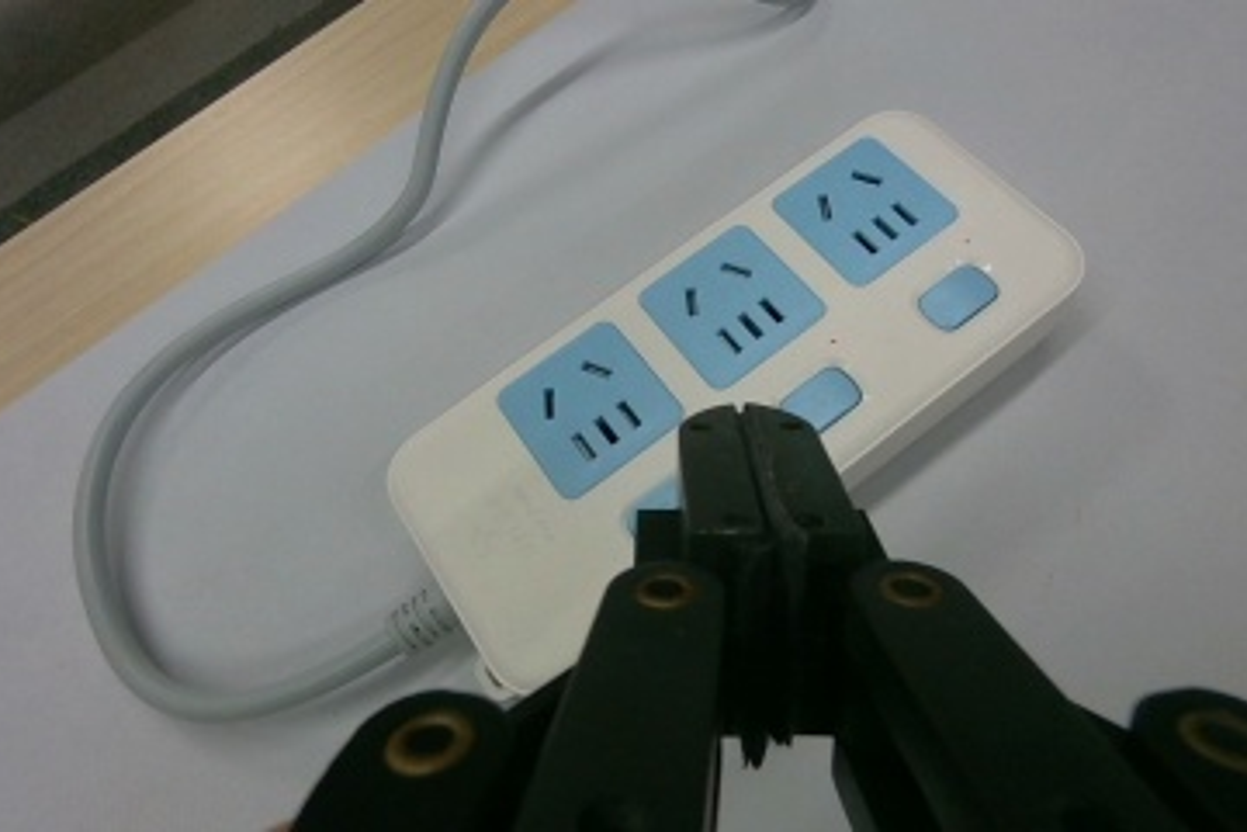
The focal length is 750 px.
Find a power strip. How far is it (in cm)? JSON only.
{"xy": [874, 286], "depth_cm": 18.0}
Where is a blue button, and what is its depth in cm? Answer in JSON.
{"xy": [968, 289], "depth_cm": 17.8}
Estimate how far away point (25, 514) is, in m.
0.222
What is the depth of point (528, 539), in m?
0.167
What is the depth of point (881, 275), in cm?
18.1
